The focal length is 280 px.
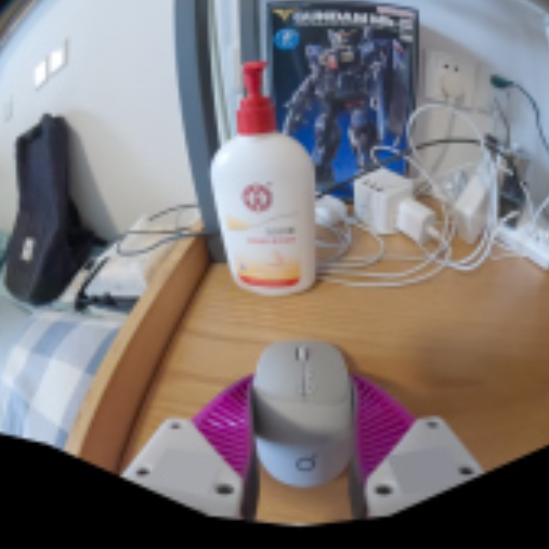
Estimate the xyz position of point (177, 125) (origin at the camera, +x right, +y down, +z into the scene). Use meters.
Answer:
(-0.211, -0.310, 0.512)

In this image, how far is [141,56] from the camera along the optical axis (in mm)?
405

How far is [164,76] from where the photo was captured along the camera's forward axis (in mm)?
438

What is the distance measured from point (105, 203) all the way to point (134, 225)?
13.5cm

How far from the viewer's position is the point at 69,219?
0.68m

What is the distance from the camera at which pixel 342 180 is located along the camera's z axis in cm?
48.4

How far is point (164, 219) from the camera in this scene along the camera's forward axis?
658mm

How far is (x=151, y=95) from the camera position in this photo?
1.542ft

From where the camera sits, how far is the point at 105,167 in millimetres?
599

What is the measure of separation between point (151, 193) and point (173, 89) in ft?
0.88

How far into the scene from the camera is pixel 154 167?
58.9 cm

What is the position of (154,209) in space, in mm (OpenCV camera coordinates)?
(-312, -164, 673)

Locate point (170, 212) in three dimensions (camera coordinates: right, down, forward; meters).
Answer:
(-0.264, -0.153, 0.673)

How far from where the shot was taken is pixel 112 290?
1.840ft
